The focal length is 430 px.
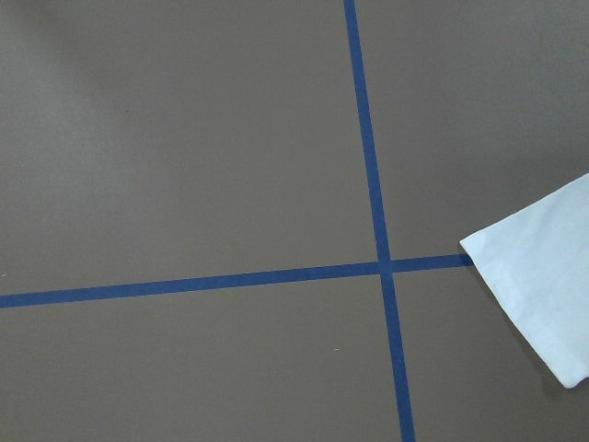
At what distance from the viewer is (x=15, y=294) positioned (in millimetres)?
347

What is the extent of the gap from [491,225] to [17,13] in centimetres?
47.6

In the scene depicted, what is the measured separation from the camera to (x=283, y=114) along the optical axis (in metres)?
0.375

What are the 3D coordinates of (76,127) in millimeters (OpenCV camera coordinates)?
(-193, -85, 379)

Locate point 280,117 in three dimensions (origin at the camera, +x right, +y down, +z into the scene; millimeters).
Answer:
(-13, -93, 375)

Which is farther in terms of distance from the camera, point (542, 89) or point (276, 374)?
point (542, 89)

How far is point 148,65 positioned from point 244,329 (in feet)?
0.825

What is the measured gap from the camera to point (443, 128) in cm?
36.8

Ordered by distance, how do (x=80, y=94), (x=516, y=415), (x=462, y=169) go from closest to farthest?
(x=516, y=415), (x=462, y=169), (x=80, y=94)

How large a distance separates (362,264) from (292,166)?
0.333 ft

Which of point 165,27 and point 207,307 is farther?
point 165,27

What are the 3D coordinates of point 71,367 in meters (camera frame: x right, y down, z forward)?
(-0.174, 0.112, 0.332)

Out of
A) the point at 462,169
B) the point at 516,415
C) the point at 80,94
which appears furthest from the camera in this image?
the point at 80,94

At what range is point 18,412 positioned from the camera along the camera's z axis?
1.070ft

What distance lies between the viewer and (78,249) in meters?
0.354

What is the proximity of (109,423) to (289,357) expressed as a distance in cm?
14.4

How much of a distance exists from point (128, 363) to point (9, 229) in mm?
154

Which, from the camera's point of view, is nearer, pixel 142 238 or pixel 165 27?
pixel 142 238

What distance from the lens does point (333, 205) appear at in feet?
1.165

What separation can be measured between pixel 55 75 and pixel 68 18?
0.060 meters

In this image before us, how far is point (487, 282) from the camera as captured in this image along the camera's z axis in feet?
1.102

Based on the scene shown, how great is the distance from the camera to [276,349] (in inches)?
13.03

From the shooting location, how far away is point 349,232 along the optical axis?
35.0cm
